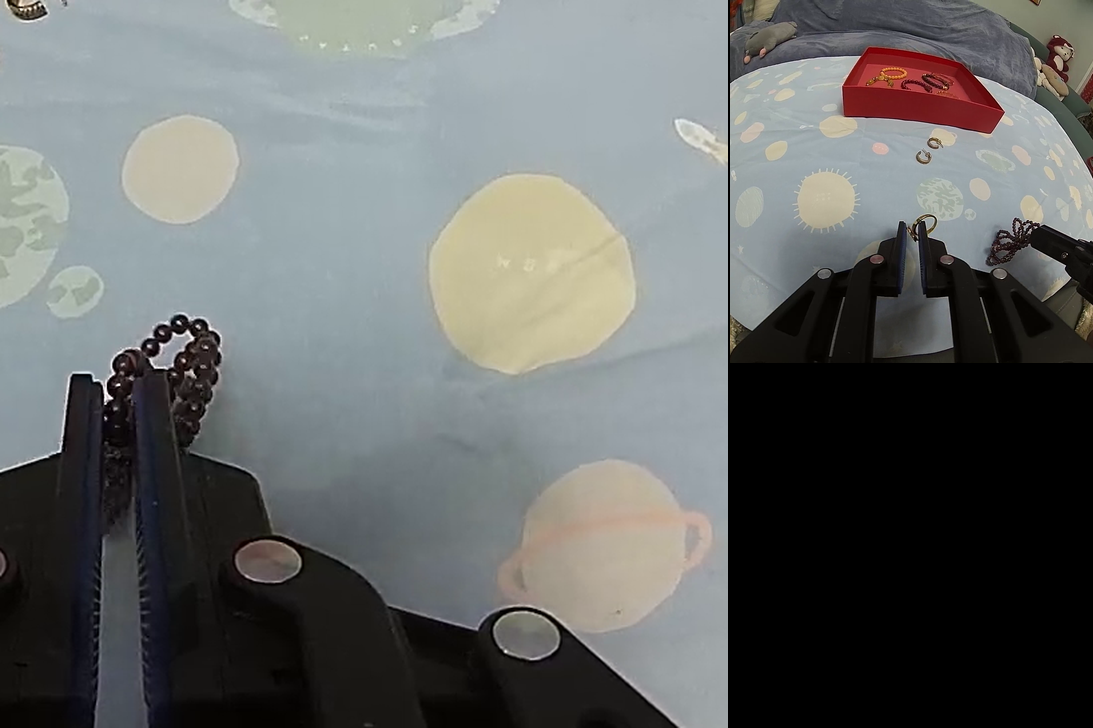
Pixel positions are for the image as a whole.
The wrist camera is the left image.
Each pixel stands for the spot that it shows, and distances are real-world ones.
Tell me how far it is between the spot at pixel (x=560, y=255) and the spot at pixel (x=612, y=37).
65 mm.
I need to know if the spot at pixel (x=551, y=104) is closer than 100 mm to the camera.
No.
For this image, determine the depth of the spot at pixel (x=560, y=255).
182 mm.
